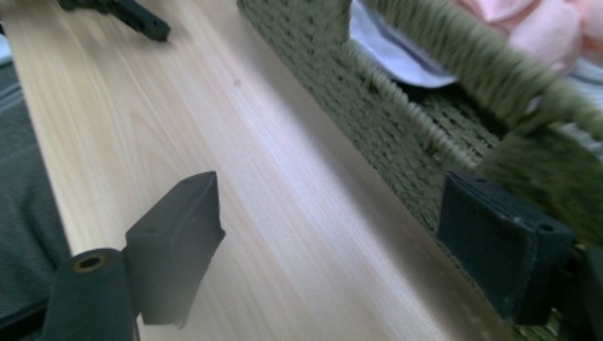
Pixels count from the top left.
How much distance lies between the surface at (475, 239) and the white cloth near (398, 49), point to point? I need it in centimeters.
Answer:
Around 15.2 centimeters
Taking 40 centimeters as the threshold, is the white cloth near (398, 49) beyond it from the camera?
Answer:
Nope
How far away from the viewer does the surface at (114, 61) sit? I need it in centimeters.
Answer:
Around 25.7 centimeters
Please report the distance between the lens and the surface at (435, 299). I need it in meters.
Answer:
Around 0.164 meters
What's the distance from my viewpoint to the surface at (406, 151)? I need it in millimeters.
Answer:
Around 148 millimeters
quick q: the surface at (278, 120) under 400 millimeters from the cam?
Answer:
Yep
